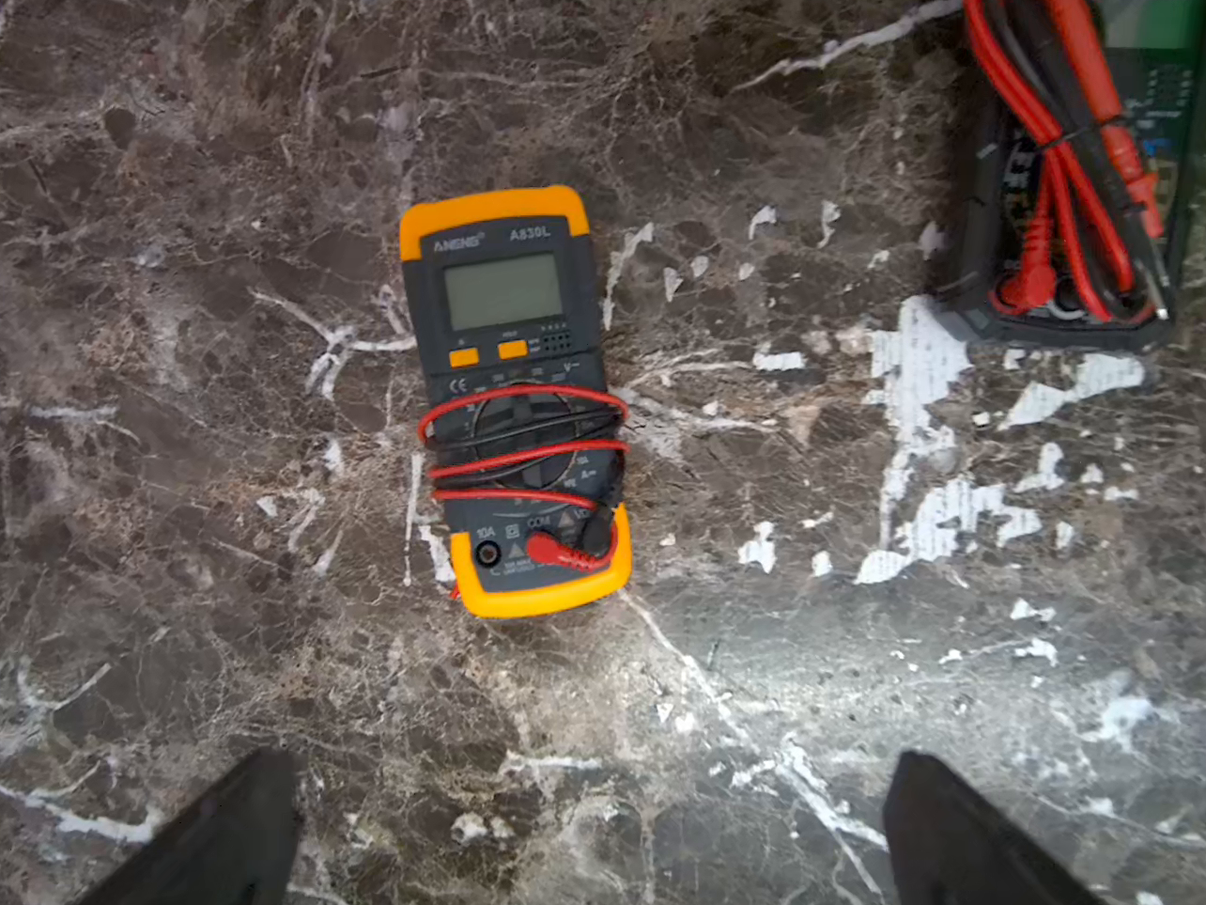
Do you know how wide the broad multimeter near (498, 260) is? 6.5 centimeters or so.
